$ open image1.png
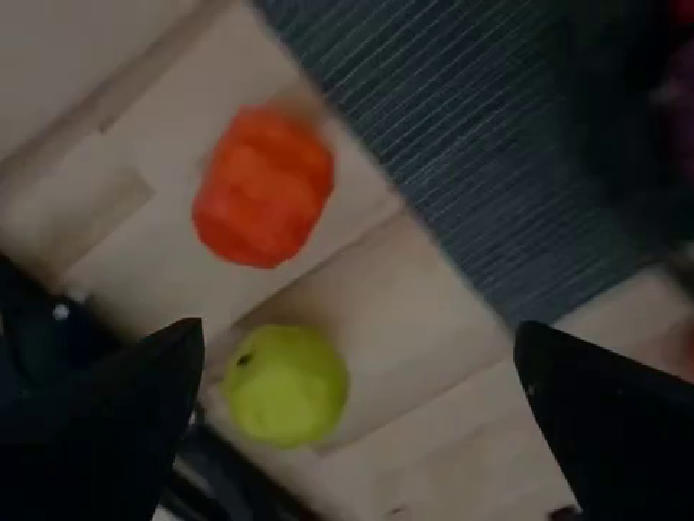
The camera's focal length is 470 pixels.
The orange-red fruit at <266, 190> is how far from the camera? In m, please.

0.192 m

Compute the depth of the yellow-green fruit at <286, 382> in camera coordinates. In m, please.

0.253 m

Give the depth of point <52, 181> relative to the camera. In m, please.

0.254 m

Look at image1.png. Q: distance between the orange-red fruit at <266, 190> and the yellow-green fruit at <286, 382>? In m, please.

0.113 m

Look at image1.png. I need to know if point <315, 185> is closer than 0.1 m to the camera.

No

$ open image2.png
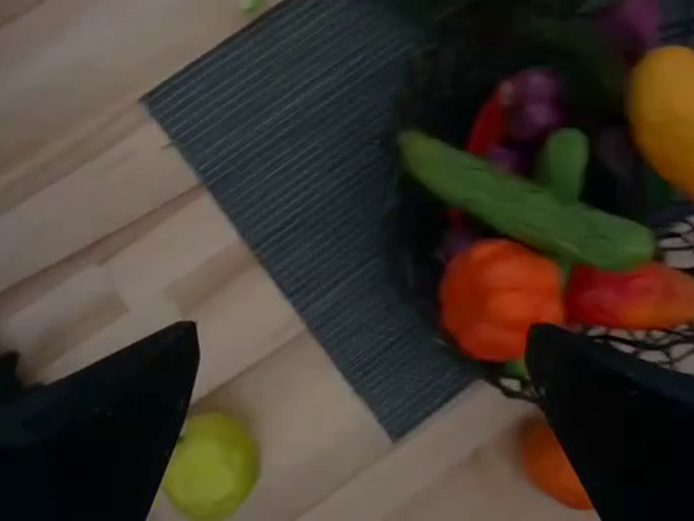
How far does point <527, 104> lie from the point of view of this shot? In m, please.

0.319 m

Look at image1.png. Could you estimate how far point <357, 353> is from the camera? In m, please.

0.320 m

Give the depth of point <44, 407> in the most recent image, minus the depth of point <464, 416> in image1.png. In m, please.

-0.290 m

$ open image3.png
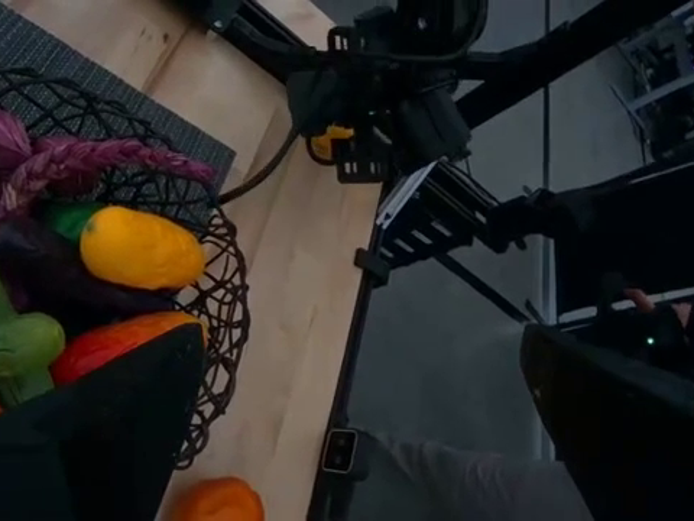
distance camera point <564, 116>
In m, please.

3.521 m

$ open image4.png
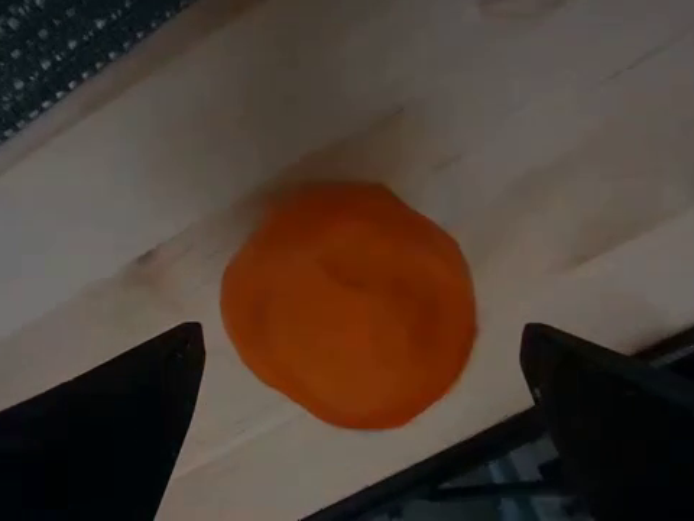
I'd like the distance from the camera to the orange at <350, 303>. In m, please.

0.112 m

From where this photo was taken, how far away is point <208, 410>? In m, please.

0.195 m

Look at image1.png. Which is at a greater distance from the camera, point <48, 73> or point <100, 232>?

Point <100, 232>

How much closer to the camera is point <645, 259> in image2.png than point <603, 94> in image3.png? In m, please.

3.978 m

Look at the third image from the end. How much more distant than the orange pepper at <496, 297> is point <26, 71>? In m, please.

0.075 m

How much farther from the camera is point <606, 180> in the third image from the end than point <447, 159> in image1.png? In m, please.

0.060 m

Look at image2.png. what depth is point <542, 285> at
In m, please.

0.269 m

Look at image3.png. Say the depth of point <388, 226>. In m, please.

0.706 m

